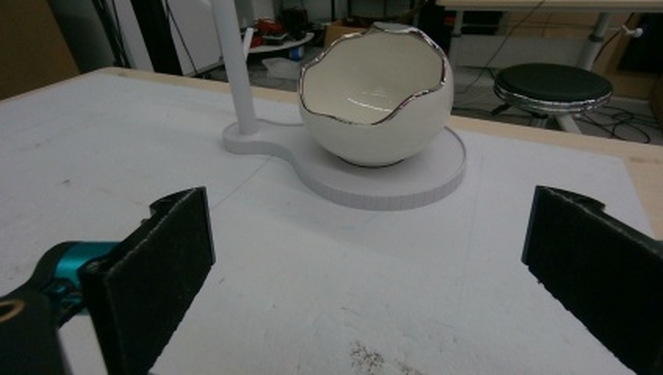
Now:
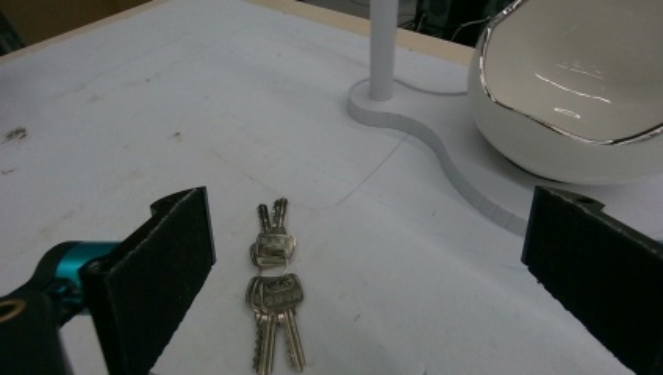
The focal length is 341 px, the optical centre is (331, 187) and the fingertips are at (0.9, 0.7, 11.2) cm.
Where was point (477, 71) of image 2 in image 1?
[298, 95]
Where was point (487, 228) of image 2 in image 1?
[327, 207]
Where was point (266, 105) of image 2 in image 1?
[154, 151]
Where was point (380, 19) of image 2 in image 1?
[235, 77]
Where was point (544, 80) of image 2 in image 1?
[354, 102]
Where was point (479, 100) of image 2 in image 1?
[304, 116]
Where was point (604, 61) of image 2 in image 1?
[388, 86]
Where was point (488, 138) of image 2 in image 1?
[323, 145]
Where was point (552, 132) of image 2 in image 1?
[345, 124]
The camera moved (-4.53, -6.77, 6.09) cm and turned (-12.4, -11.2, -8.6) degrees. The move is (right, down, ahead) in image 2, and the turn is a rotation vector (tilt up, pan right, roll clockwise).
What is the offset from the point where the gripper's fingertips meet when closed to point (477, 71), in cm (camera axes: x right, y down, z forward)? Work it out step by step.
Match in image 1: (298, 95)
Lens distortion: small
With the camera's turn undone = (298, 95) rotated by (12.4, 11.2, 8.6) degrees = (386, 10)
Shift in x = 386 - 477 = -91 px
Pixels from centre = 386 - 331 = 55 px
Depth = (focal length × move right - pixels from centre × move ahead) / shift = (341 × (-4.53) - 55 × 6.09) / (-91) = (-1544.73 - 334.95) / (-91) = -1879.68 / (-91) = 20.7 cm
Right of the camera = (x - centre x) × depth / focal length = (477 - 331) × 20.7 / 341 = 8.9 cm
Down from the camera = (y - centre y) × depth / focal length = (71 - 187) × 20.7 / 341 = -7.0 cm
Offset = (right, down, depth) - fingertips = (8.9, -7.0, 20.7) - (0.9, 0.7, 11.2) = (8.0, -7.7, 9.5) cm
Between the fingers? no
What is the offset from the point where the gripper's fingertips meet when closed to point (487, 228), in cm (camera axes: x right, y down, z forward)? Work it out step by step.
Match in image 1: (327, 207)
Lens distortion: small
With the camera's turn undone = (327, 207) rotated by (12.4, 11.2, 8.6) degrees = (397, 137)
Shift in y = 137 - 228 = -91 px
Pixels from centre = 137 - 187 = -50 px
Depth = (focal length × move down - pixels from centre × move ahead) / shift = (341 × (-6.77) - (-50) × 6.09) / (-91) = (-2308.57 - (-304.5)) / (-91) = -2004.07 / (-91) = 22.0 cm
Right of the camera = (x - centre x) × depth / focal length = (487 - 331) × 22.0 / 341 = 10.1 cm
Down from the camera = (y - centre y) × depth / focal length = (228 - 187) × 22.0 / 341 = 2.6 cm
Offset = (right, down, depth) - fingertips = (10.1, 2.6, 22.0) - (0.9, 0.7, 11.2) = (9.2, 1.9, 10.8) cm
Between the fingers? no
